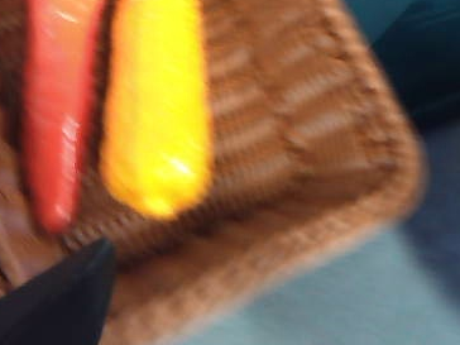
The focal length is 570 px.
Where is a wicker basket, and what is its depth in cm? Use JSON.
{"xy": [297, 125], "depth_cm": 32.2}
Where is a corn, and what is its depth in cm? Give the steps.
Position in the image: (156, 101)
Endpoints: (108, 87), (207, 87)
Size in pixels = 207 - 108 = 99 px
Actual size ~ 4.6 cm
Distance = focal length * actual size / size in pixels = 570 * 4.6 / 99 = 26.5 cm
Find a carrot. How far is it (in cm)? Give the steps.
Position in the image: (60, 62)
Endpoints: (23, 80), (95, 81)
Size in pixels = sqrt((95 - 23)**2 + (81 - 80)**2) = 72 px
Actual size ~ 3.3 cm
Distance = focal length * actual size / size in pixels = 570 * 3.3 / 72 = 26.1 cm
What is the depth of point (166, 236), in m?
0.279
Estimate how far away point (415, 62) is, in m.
0.396
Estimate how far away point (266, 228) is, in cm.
26.6
